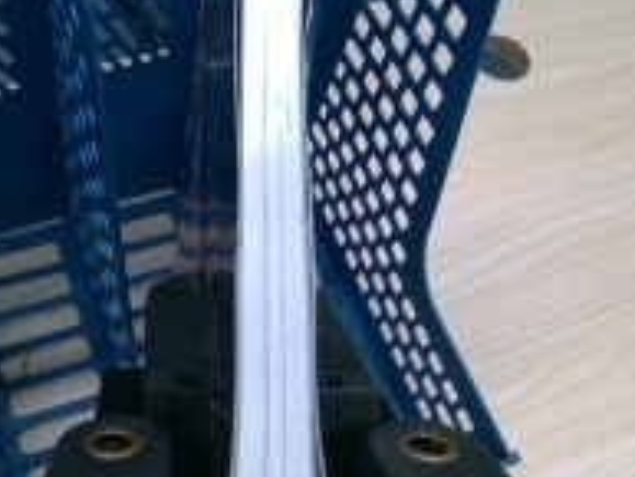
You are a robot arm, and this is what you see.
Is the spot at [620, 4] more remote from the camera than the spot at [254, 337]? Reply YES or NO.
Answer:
YES
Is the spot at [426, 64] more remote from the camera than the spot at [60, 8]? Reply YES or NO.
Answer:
YES
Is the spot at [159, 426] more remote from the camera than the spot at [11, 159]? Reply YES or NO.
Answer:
NO
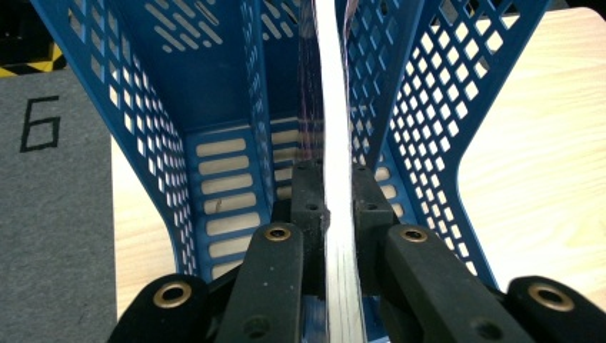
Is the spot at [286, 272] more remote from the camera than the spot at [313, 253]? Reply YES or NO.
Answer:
NO
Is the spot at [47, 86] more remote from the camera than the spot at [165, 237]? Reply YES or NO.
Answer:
YES
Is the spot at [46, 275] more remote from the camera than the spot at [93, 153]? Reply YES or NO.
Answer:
NO
